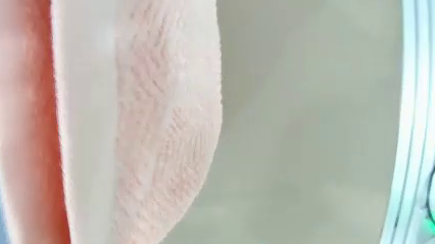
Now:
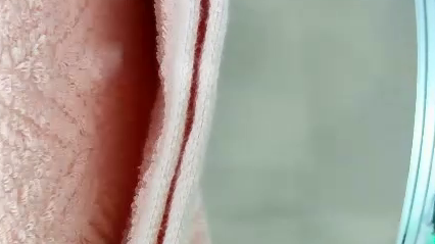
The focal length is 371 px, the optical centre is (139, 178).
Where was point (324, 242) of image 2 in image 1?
[304, 225]
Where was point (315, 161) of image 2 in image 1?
[292, 143]
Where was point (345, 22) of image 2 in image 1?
[322, 0]
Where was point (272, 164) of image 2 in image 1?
[248, 147]
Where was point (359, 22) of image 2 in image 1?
[338, 0]
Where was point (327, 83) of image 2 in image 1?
[303, 63]
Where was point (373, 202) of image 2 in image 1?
[355, 185]
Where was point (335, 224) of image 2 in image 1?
[316, 207]
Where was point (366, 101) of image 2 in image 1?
[345, 81]
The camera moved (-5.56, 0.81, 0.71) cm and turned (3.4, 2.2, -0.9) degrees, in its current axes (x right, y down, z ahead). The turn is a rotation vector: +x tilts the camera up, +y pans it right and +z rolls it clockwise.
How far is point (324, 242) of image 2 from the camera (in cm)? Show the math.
Same point in image 1: (304, 225)
Lens distortion: too large to triangulate
Depth by eye ≈ 51.6 cm
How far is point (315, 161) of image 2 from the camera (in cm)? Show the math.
Same point in image 1: (292, 143)
Lens distortion: too large to triangulate
Depth by eye ≈ 49.3 cm
